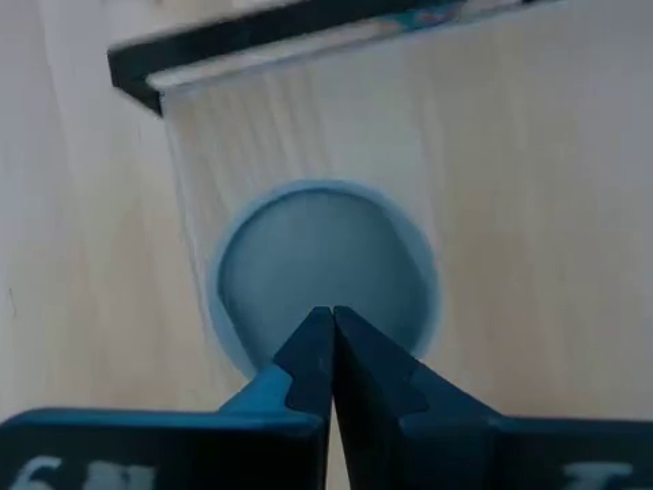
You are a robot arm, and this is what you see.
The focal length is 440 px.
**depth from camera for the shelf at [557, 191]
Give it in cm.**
Looks like 15.8 cm.

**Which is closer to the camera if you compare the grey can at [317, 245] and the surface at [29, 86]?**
The grey can at [317, 245] is the nearer one.

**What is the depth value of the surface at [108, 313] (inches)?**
Depth: 12.3 in.

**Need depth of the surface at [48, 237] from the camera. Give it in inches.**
About 12.3 in from the camera.

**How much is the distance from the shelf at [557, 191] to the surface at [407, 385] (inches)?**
Straight line: 4.7 in.

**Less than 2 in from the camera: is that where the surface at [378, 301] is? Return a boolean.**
False

